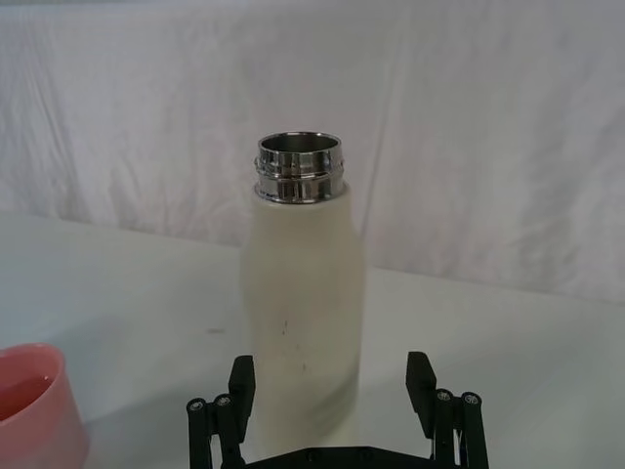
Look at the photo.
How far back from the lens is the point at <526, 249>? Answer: It's 48.9 centimetres away.
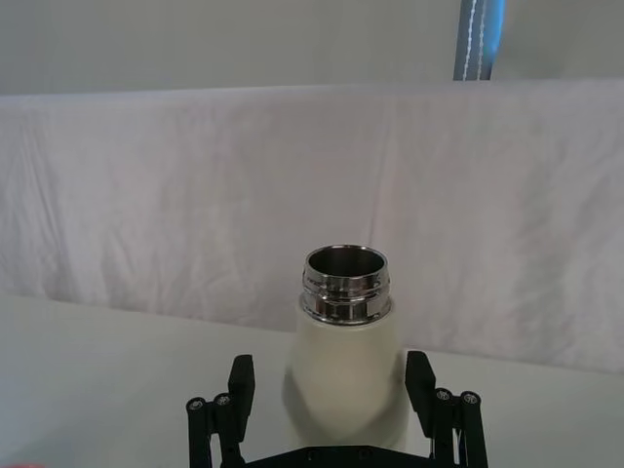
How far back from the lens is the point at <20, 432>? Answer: It's 36.8 centimetres away.
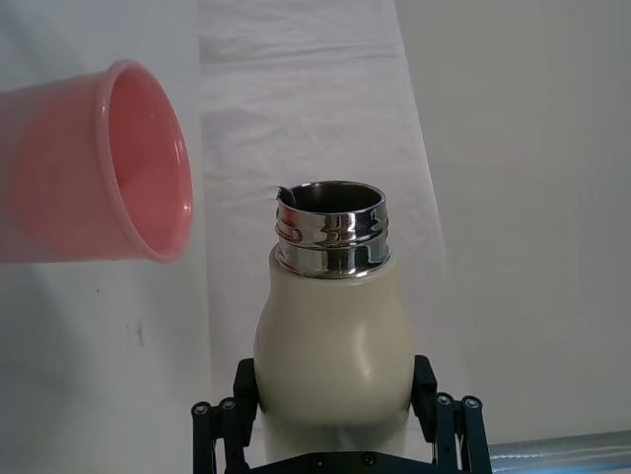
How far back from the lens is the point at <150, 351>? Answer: It's 28.7 centimetres away.
